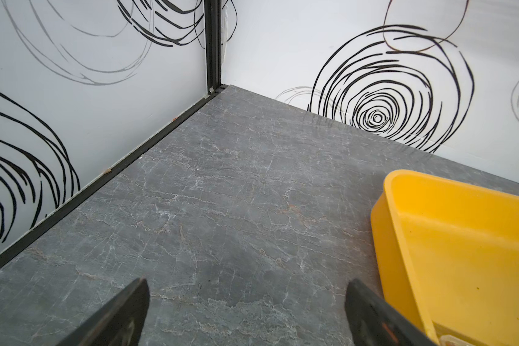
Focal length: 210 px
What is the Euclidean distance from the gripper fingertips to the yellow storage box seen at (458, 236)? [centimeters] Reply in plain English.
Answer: Distance from the fingertips to the yellow storage box seen at (458, 236): 37 centimeters.
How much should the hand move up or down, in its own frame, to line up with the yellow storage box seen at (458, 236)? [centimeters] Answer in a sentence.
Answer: You'd move 13 centimeters down.
